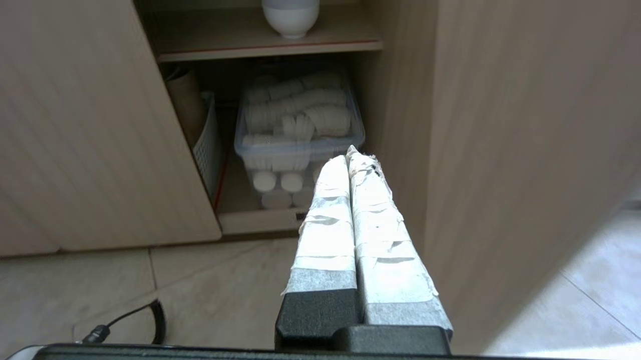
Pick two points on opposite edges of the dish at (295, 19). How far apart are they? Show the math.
Real span ≈ 9.7 cm
Opposite edges: (266, 19), (316, 19)
Apparent span = 316 - 266 = 50 px
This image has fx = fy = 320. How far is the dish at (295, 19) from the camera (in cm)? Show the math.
Depth = focal length * real span / apparent span = 320 * 9.7 / 50 = 62.1 cm
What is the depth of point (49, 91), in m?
0.524
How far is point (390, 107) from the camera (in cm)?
60.3
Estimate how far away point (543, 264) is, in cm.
28.2
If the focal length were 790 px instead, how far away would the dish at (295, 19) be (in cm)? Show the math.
Depth = focal length * real span / apparent span = 790 * 9.7 / 50 = 153.3 cm
